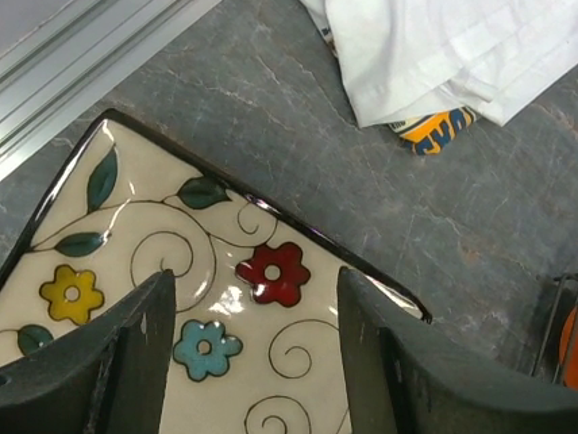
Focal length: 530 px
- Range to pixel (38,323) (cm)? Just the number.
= 28.7
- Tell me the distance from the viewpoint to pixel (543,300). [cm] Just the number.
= 43.6
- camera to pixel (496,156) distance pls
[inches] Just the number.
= 16.7
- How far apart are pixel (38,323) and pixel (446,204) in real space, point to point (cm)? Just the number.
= 29.4
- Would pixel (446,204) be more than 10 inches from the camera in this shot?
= yes
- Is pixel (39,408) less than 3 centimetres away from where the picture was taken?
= no
